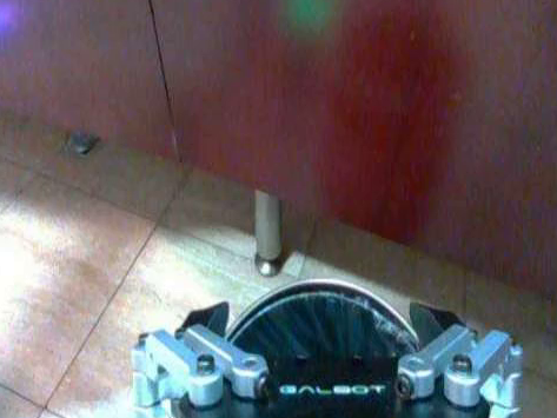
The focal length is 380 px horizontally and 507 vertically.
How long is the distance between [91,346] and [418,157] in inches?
22.42

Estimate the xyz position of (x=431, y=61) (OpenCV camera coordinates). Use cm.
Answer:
(15.3, -11.0, 36.9)

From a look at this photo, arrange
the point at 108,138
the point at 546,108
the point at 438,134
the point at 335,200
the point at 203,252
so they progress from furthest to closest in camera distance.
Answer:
the point at 203,252 > the point at 108,138 > the point at 335,200 > the point at 438,134 > the point at 546,108

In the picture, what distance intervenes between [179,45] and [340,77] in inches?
8.08

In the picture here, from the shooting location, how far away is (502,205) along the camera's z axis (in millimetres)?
425

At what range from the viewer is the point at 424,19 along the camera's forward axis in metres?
0.35

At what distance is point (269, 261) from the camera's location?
2.343ft

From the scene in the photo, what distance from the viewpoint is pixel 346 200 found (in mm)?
509

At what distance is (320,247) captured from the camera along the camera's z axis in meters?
0.74

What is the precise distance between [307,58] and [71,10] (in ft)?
1.07

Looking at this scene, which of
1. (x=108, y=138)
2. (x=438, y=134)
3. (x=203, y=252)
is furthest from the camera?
(x=203, y=252)

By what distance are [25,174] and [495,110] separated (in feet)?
3.02

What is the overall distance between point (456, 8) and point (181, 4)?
11.70 inches

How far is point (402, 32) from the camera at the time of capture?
365mm

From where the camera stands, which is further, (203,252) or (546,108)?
(203,252)

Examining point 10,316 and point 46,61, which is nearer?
point 46,61

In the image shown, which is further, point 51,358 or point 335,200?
point 51,358

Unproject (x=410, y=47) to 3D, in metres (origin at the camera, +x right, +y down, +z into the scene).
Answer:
(0.131, -0.120, 0.369)

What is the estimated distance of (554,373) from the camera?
615mm

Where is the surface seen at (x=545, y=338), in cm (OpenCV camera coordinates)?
(46.8, 17.0, 64.6)

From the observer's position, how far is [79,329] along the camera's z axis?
2.221ft

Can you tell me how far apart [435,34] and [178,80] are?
321 mm

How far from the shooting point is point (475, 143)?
0.40m
